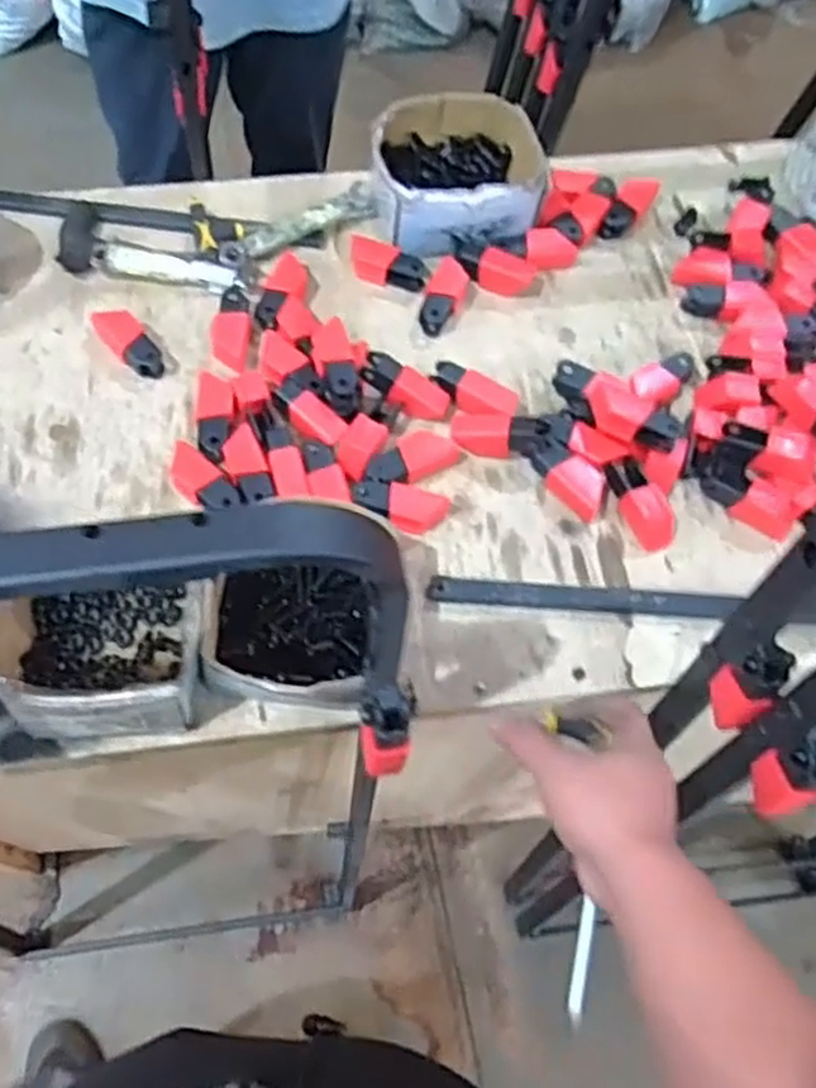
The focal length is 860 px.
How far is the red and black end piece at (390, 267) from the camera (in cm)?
89.1
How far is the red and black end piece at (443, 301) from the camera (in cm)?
87.4
